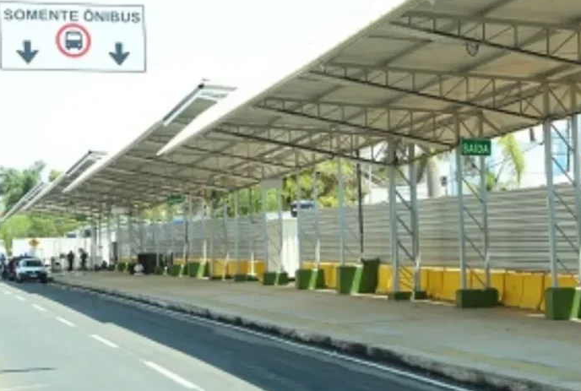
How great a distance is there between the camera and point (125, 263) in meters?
69.0

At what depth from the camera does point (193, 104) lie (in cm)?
2626

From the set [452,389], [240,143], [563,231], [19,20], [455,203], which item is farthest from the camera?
[240,143]

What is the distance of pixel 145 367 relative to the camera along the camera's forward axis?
15.6 meters

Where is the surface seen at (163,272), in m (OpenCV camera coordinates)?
(-7.36, 4.45, 58.25)

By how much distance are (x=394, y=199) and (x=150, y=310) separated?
8.48 metres

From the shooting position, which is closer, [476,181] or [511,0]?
[511,0]

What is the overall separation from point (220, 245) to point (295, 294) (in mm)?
18282

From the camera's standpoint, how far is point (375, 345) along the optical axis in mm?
16448

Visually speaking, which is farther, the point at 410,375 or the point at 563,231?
the point at 563,231

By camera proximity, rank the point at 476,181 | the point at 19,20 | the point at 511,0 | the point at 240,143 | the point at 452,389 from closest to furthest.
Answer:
the point at 452,389, the point at 511,0, the point at 19,20, the point at 240,143, the point at 476,181

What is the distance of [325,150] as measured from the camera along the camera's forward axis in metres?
29.1

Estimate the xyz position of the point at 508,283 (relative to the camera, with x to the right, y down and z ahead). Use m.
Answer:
(5.16, 2.08, 23.58)

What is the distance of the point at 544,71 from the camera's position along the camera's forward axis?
19.4 metres

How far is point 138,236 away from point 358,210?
4123 centimetres

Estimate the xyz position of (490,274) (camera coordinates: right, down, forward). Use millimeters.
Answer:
(4849, 1907, 24211)

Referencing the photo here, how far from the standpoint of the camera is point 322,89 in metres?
22.0

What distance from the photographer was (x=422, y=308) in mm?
23688

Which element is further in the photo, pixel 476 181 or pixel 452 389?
pixel 476 181

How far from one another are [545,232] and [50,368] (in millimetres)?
11877

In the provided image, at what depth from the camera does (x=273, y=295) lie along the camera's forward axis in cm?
3220

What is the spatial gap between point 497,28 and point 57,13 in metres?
7.81

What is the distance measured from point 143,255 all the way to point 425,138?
126ft
